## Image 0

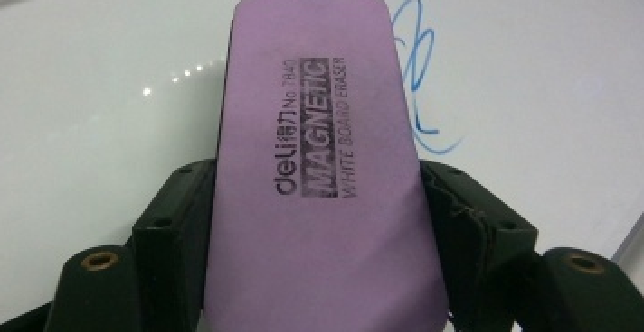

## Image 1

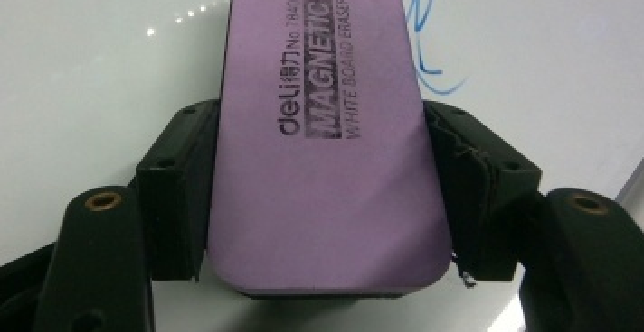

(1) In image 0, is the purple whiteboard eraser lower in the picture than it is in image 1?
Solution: yes
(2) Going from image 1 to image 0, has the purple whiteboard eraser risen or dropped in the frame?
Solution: dropped
